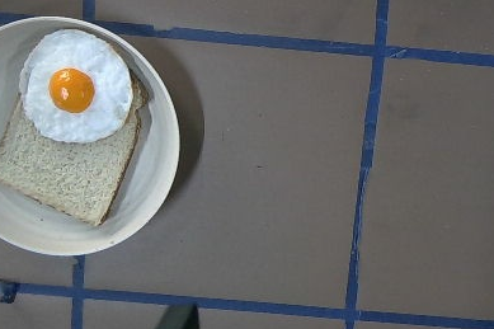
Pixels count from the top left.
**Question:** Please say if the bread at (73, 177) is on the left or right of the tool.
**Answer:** left

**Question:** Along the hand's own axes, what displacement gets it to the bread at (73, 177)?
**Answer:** left by 229 mm, down by 43 mm, forward by 329 mm

